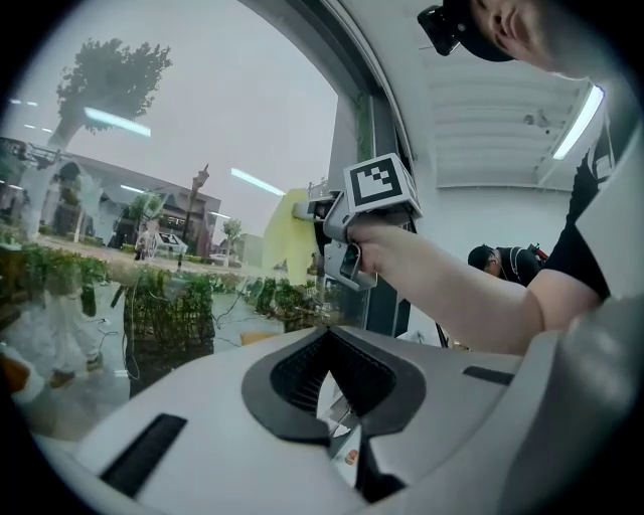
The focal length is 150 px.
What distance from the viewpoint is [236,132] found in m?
0.324

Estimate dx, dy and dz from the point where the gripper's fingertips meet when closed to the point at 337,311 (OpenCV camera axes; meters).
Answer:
(0.047, 0.185, 0.491)

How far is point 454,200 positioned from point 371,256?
2.874 m

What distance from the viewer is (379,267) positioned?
0.186 m

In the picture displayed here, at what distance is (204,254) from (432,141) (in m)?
2.099

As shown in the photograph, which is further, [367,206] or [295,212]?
[295,212]

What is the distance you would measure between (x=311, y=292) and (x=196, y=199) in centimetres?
43.4

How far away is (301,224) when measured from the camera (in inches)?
10.23

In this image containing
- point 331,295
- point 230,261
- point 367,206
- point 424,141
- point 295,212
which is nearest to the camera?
point 367,206

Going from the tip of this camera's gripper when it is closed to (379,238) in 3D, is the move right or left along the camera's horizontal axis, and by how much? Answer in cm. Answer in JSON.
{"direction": "right", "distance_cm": 6.0}

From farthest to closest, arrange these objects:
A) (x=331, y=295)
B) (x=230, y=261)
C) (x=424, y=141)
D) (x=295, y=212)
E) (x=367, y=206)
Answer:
(x=424, y=141) → (x=331, y=295) → (x=230, y=261) → (x=295, y=212) → (x=367, y=206)

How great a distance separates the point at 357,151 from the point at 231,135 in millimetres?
669

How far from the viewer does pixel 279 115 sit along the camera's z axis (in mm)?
420

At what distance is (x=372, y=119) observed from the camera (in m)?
0.736

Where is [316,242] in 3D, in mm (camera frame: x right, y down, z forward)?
(-14, -19, 263)

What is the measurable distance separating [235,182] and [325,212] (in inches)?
12.15

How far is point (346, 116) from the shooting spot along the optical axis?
0.735m

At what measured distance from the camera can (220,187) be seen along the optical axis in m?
0.327

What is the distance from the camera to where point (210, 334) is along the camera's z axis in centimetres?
30.0

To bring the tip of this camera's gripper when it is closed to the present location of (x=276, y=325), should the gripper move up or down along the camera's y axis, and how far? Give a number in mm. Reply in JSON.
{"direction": "down", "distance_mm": 166}

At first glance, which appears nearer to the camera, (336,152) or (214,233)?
(214,233)

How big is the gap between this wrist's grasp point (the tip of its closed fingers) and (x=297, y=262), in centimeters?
17.1

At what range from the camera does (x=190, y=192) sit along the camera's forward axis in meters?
0.271

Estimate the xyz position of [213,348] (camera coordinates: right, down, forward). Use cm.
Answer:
(-28.4, 24.4, 30.1)

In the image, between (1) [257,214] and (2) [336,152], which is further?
(2) [336,152]

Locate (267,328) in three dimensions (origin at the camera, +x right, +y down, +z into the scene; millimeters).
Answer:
(-168, 221, 405)

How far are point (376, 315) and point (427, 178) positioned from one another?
5.171 ft
